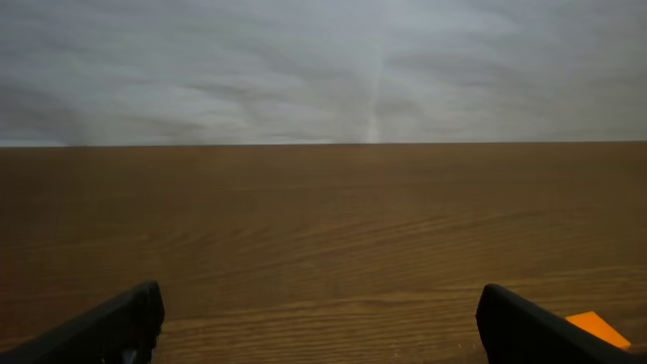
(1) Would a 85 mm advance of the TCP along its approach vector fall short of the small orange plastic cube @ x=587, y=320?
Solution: yes
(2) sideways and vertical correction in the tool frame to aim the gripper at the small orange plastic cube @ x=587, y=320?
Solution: right: 254 mm and down: 187 mm
